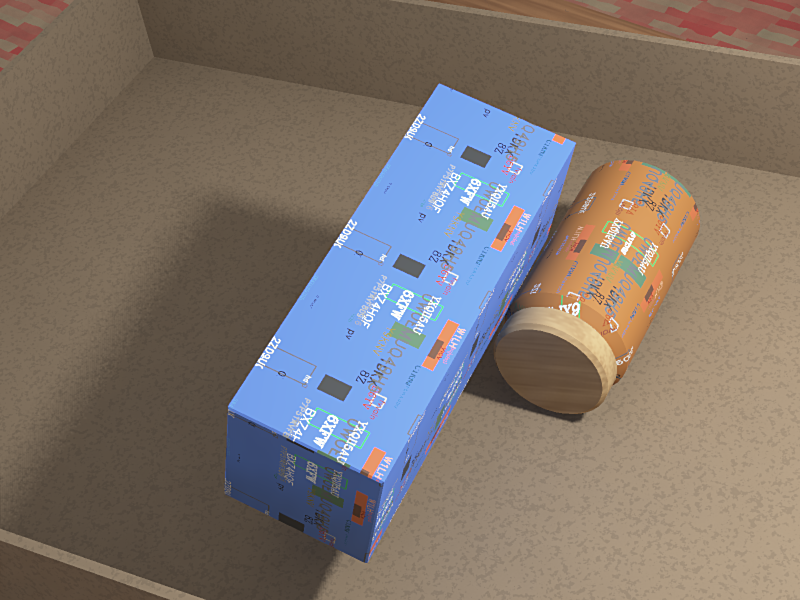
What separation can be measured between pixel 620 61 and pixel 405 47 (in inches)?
5.17

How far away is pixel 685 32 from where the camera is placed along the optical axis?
7.094 ft

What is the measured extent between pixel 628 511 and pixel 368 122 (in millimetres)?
328

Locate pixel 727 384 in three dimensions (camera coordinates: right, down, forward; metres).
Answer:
(0.153, 0.040, 0.774)

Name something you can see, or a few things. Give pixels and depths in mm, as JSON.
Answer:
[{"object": "jar", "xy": [596, 287], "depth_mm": 748}]

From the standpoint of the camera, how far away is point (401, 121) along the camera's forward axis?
3.142 feet

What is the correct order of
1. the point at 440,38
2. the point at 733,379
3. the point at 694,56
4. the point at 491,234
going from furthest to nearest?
the point at 440,38, the point at 694,56, the point at 733,379, the point at 491,234

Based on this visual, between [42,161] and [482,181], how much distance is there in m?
0.35

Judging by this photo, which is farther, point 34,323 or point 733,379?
point 34,323

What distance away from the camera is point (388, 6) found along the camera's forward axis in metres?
0.92

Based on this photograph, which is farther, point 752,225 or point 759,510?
point 752,225

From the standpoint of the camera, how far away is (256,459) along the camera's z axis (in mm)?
661

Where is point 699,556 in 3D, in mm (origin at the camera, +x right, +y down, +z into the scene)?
(127, 109, 705)

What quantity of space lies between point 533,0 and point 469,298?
0.40m

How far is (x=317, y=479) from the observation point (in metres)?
0.65

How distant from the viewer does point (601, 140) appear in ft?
3.02

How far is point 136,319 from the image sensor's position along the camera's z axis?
0.86 metres

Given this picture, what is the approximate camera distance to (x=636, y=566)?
0.70m
